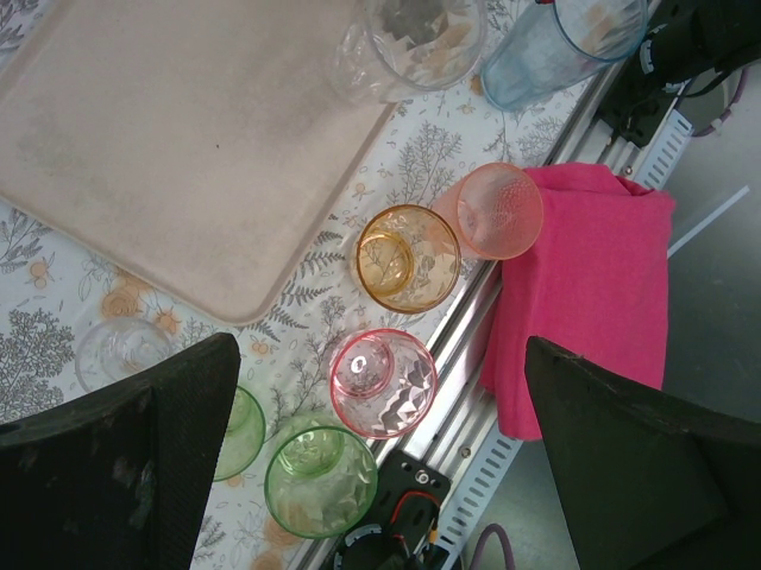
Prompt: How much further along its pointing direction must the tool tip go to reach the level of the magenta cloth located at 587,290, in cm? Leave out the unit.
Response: 20.1

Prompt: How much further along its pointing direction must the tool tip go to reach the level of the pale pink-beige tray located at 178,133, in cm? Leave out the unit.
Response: 27.0

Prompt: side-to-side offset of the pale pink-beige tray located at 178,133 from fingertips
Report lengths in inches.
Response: 6.8 to the left

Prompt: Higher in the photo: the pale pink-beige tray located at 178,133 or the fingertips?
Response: the pale pink-beige tray located at 178,133

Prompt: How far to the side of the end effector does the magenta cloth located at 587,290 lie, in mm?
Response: 197 to the right

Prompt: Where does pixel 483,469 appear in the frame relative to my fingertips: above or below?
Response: below

